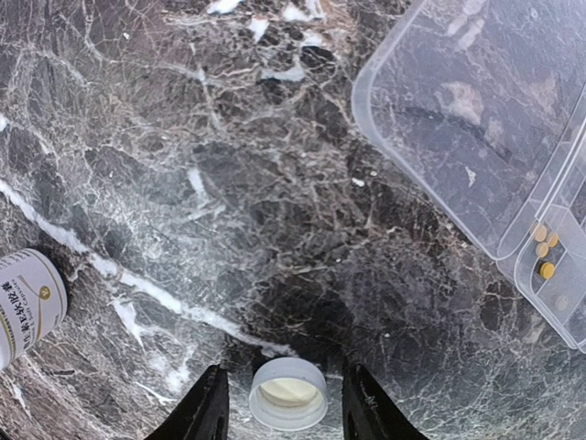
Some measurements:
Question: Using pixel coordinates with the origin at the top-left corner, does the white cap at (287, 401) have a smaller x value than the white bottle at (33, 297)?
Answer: No

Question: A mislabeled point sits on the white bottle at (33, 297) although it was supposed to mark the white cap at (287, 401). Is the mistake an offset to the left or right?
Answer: Left

